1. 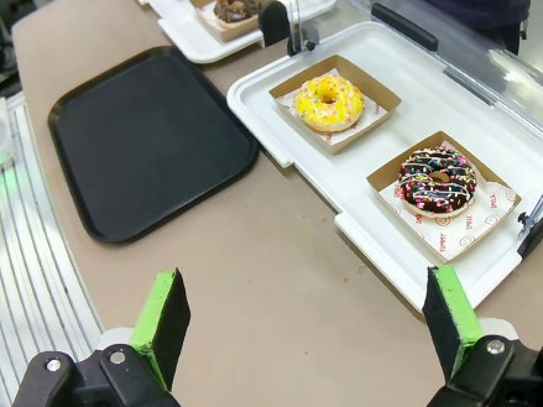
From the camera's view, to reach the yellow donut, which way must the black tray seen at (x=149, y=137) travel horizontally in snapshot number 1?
Right
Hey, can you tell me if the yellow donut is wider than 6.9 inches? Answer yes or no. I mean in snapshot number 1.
No
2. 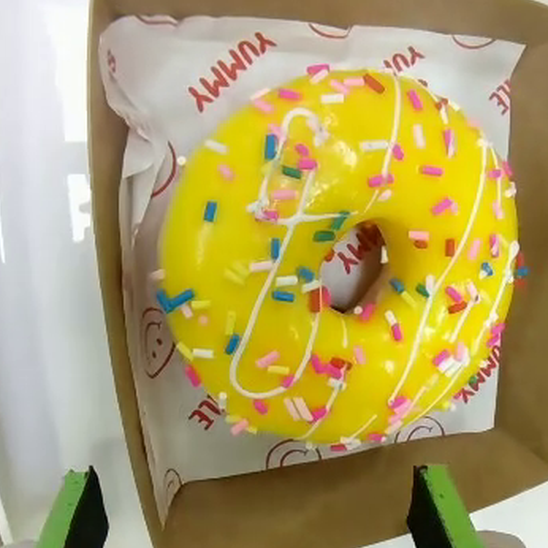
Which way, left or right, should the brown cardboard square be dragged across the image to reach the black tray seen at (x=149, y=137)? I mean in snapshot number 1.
Left
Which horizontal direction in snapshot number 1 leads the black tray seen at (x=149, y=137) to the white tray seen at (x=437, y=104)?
Right
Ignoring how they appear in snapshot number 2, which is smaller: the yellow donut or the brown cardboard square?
The yellow donut
